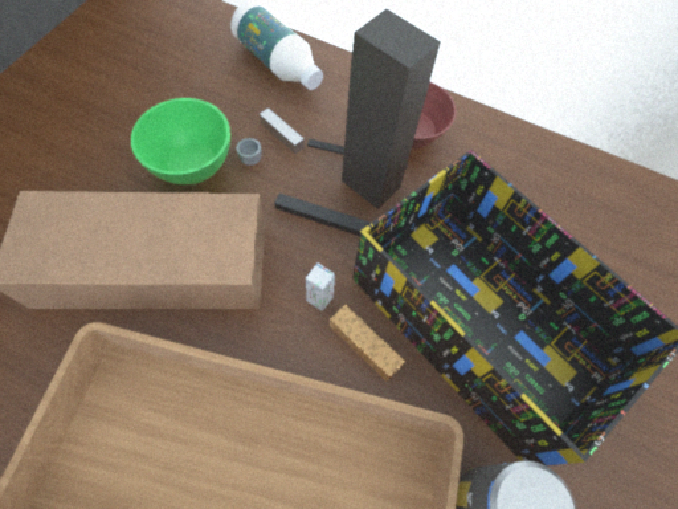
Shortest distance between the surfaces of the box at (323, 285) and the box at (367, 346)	2 cm
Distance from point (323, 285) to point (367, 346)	8 cm
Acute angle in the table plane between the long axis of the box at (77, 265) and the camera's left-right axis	1°
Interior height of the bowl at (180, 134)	5 cm
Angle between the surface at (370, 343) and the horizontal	1°
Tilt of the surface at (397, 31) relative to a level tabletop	0°
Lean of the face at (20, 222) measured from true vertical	90°
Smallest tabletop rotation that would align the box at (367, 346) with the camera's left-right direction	45°
